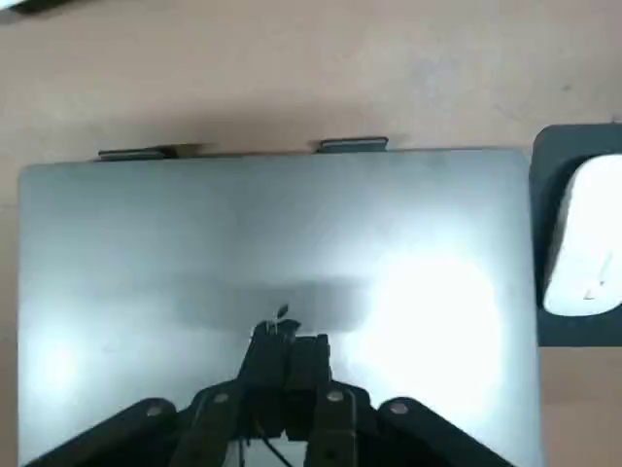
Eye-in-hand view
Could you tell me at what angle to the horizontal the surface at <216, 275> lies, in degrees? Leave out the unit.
18
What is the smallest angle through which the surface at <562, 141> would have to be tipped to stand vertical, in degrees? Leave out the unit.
89
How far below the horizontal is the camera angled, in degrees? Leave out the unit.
73
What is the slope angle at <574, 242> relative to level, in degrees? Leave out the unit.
6
